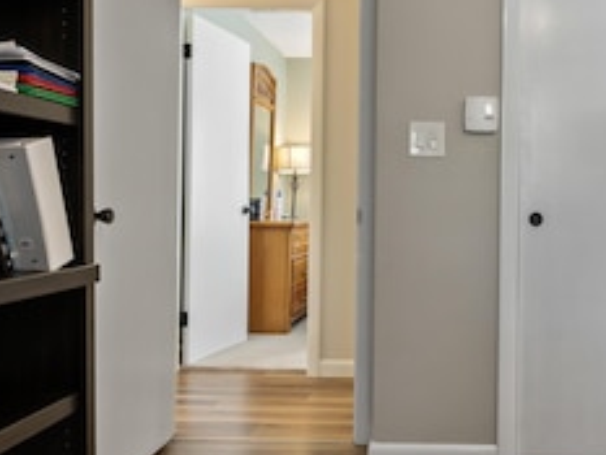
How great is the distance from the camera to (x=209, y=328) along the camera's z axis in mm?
4841

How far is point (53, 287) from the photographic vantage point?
1817 mm

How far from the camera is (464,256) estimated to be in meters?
2.72

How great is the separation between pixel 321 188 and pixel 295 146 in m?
3.30

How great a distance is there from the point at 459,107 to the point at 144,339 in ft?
4.33

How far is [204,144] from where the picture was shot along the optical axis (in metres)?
4.79

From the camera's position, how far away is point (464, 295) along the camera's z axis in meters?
2.72

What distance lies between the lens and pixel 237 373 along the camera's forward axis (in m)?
4.46

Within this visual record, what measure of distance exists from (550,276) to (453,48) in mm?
868

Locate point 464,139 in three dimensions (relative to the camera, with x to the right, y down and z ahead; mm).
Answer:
(566, -308, 2705)

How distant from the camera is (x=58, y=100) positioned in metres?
1.93

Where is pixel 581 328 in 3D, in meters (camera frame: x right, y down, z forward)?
(0.98, 0.36, 2.68)

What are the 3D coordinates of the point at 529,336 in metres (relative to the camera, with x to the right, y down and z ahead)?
(0.80, 0.38, 2.72)

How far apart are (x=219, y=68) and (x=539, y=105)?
269cm

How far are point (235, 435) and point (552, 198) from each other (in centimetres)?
155

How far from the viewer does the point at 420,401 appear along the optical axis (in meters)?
2.76

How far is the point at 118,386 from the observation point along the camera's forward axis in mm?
2662

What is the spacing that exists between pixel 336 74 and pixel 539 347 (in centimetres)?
212
